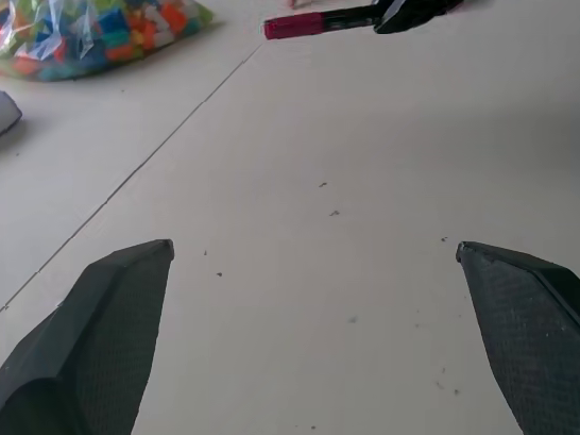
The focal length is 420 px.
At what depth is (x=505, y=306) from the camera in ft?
0.277

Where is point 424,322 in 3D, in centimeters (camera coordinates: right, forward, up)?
(5.9, 18.4, -4.6)

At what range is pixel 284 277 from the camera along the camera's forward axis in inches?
8.40

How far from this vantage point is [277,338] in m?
0.187

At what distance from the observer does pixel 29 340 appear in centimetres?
6.1

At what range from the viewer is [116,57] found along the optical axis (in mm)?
456

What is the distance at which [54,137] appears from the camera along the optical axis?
0.374 m

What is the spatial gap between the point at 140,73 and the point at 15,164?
0.549 ft

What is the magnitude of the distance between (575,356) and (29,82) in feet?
1.932

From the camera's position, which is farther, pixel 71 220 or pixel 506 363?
pixel 71 220

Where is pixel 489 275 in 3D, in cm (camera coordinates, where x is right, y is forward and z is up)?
(4.3, 9.1, -1.3)

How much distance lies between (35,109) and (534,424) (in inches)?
19.65

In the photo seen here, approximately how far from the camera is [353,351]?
178 mm

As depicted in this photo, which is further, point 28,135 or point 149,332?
point 28,135

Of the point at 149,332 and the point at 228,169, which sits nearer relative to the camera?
the point at 149,332

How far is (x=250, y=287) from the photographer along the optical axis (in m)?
0.211

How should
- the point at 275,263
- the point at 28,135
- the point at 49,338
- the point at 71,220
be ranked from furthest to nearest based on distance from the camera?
1. the point at 28,135
2. the point at 71,220
3. the point at 275,263
4. the point at 49,338

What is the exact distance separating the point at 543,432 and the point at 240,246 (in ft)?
0.583

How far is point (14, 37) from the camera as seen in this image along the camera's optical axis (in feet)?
1.505

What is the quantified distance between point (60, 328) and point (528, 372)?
0.081 metres

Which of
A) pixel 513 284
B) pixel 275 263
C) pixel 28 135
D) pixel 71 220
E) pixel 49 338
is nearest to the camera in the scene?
pixel 49 338

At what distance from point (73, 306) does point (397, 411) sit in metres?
0.132

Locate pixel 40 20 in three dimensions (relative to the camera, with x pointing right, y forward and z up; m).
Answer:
(-0.268, 0.440, 0.212)
